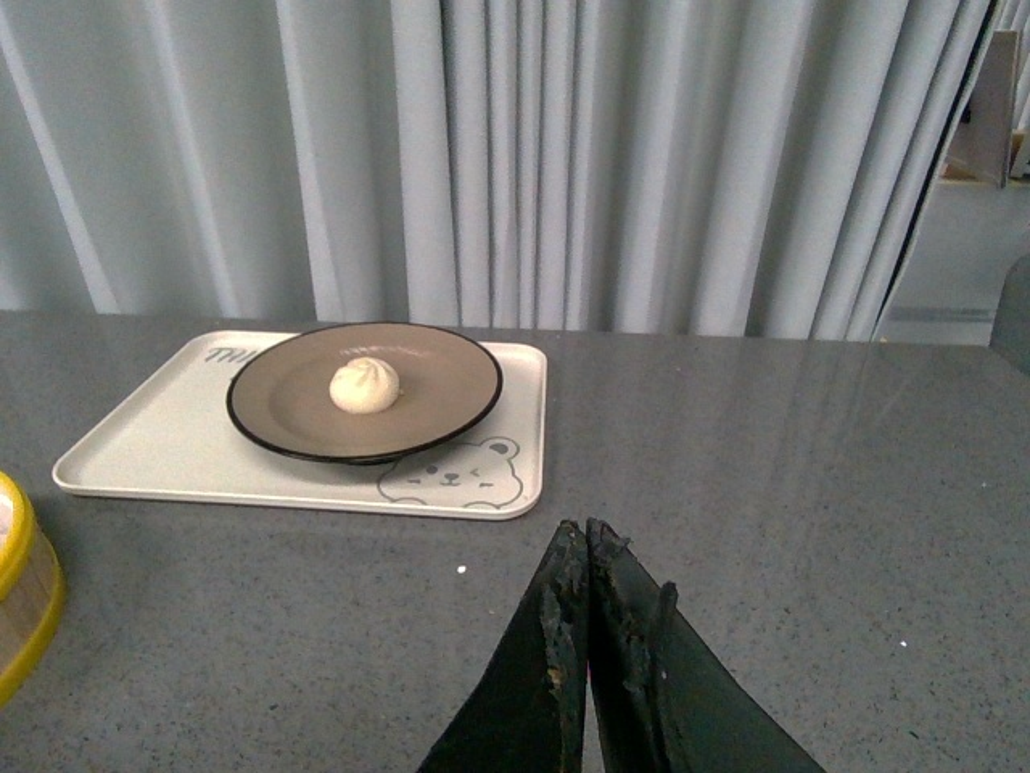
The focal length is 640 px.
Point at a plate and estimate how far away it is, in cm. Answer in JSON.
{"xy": [280, 406], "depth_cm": 52.9}
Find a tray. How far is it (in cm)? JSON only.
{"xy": [169, 443], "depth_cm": 52.7}
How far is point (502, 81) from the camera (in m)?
0.58
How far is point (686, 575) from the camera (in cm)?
41.4
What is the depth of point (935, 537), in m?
0.45
